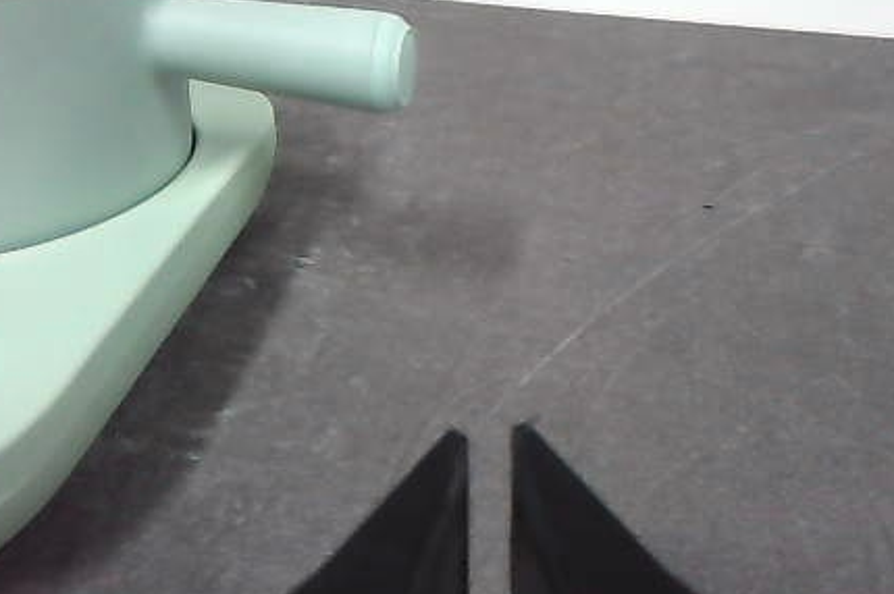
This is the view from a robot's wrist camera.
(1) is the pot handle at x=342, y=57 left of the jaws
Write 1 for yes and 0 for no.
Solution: 1
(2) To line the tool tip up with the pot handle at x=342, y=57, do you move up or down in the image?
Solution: up
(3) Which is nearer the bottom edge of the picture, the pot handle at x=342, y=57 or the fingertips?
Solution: the fingertips
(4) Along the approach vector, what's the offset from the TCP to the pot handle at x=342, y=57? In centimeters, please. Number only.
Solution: 18.5
